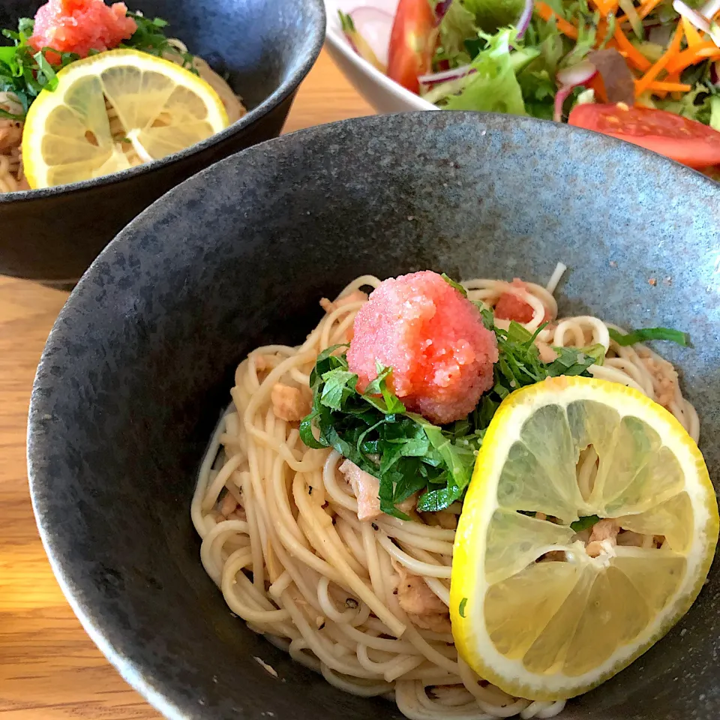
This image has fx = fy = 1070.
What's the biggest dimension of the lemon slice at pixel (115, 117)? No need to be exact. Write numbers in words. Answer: Two inches
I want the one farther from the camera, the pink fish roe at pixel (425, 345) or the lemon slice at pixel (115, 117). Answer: The lemon slice
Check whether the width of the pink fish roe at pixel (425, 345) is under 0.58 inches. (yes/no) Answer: No
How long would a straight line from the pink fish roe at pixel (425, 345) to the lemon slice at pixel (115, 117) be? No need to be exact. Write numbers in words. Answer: Five inches
